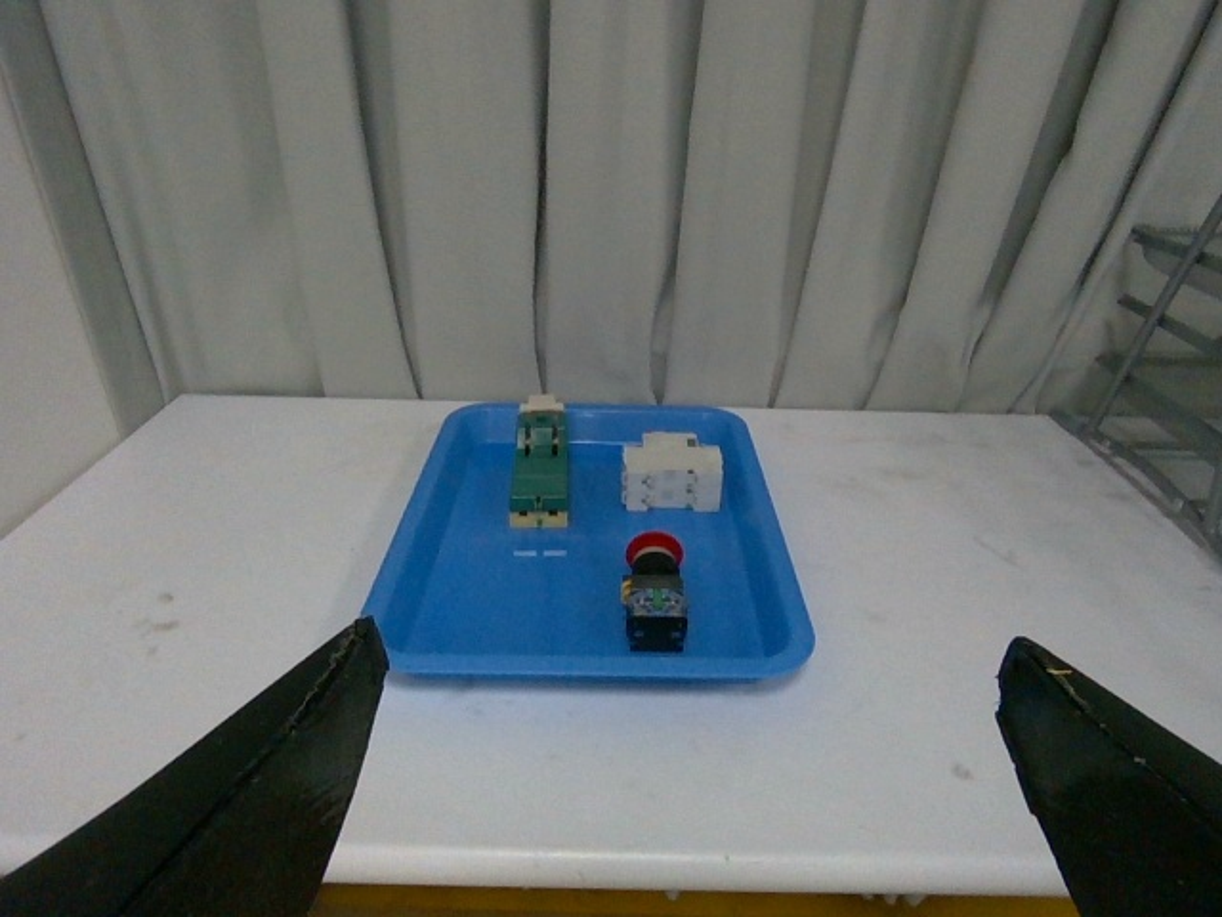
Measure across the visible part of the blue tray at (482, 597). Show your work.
Real size: about 26.1 cm
Edge pixels: (393, 539), (784, 545)
Size in pixels = sqrt((784 - 393)^2 + (545 - 539)^2) = 391 px
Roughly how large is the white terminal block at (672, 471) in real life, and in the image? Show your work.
Real size: about 7.6 cm
Edge pixels: (623, 471), (722, 471)
Size in pixels = 722 - 623 = 99 px
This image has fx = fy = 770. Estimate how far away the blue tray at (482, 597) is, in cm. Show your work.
Depth = focal length * real size / size in pixels = 770 * 26.1 / 391 = 51.4 cm
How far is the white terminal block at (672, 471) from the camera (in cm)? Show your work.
Depth = focal length * real size / size in pixels = 770 * 7.6 / 99 = 59.1 cm
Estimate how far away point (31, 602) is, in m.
0.49
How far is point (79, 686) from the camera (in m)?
0.44
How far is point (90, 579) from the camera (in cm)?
51.7
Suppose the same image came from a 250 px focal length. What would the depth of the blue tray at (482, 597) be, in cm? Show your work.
Depth = focal length * real size / size in pixels = 250 * 26.1 / 391 = 16.7 cm
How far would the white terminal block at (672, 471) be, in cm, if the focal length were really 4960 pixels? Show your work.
Depth = focal length * real size / size in pixels = 4960 * 7.6 / 99 = 380.8 cm
